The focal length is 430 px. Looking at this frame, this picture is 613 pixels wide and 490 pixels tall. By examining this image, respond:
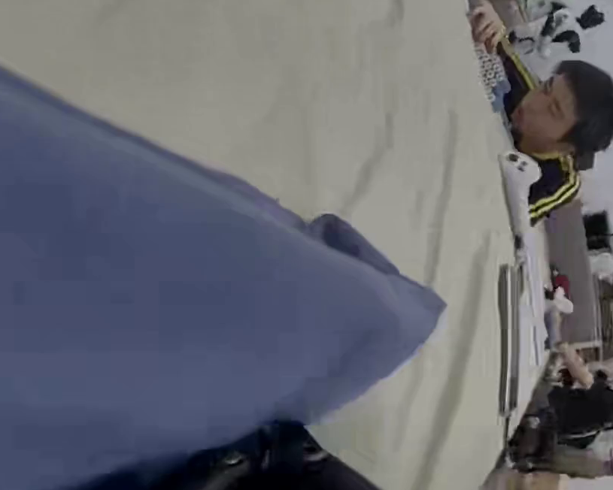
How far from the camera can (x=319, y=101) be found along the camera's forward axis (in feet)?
0.590

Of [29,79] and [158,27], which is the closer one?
[29,79]

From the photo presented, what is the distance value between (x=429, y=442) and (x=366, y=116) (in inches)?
7.57

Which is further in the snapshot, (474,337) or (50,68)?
(474,337)

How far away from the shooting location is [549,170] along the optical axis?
91.5 cm

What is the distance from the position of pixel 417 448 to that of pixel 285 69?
0.208m

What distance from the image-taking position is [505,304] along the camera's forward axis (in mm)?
431

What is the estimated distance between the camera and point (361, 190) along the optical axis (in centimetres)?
20.2

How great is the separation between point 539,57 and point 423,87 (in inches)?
161.98

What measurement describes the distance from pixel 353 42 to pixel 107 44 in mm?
159

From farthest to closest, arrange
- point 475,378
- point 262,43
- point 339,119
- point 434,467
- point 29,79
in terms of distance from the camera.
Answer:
point 475,378 > point 434,467 > point 339,119 > point 262,43 > point 29,79

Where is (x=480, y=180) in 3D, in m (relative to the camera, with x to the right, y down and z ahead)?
(0.184, -0.066, 0.426)

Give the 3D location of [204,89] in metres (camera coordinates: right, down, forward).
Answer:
(-0.031, -0.049, 0.124)

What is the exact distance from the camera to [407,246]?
0.782 feet

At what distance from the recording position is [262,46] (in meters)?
0.151

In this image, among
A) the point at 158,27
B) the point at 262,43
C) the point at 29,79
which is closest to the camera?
the point at 29,79

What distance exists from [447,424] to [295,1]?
0.875 feet

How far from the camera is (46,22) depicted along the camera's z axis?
8.0cm

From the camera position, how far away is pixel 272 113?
152 millimetres

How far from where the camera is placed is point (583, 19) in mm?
3162

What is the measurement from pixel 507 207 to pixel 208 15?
538 mm

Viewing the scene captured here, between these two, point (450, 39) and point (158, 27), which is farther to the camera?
point (450, 39)

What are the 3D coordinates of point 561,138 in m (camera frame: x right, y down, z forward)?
(0.559, -0.224, 0.816)
